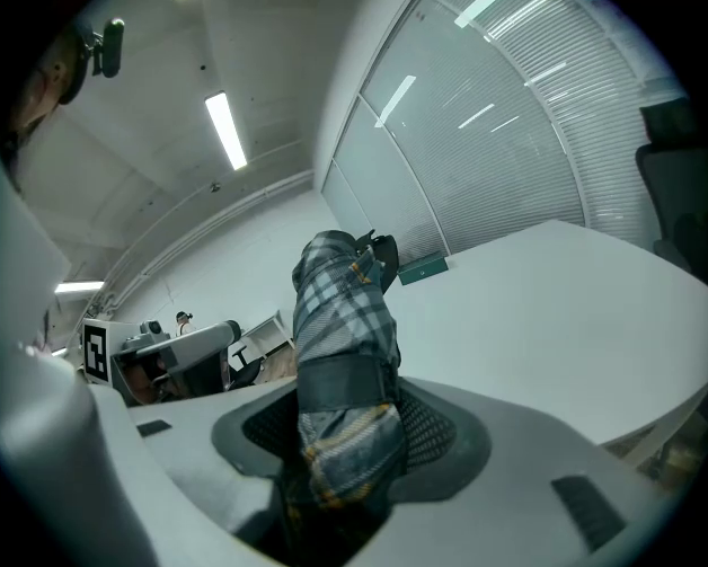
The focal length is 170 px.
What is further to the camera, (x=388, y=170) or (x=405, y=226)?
(x=405, y=226)

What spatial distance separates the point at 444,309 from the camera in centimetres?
48.0

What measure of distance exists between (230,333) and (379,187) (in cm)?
199.2

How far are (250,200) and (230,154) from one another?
0.951 metres

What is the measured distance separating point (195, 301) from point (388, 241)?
353.9cm

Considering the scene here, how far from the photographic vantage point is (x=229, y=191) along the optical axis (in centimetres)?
254.2

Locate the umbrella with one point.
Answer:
(344, 325)

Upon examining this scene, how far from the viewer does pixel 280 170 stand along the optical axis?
2827 millimetres

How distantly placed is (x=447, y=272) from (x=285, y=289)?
2.958 m

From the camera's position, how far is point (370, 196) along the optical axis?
197.5 cm

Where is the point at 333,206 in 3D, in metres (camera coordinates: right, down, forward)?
(-0.387, -1.429, 3.027)

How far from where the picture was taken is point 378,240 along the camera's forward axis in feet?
4.171

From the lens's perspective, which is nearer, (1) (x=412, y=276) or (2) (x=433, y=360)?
(2) (x=433, y=360)

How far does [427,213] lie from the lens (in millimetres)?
1406

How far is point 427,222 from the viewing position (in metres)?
1.461

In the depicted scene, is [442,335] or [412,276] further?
[412,276]

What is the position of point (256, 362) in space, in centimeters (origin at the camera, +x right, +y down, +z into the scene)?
(-115.6, 92.8, 174.9)

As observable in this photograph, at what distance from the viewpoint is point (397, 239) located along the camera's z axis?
1998 mm
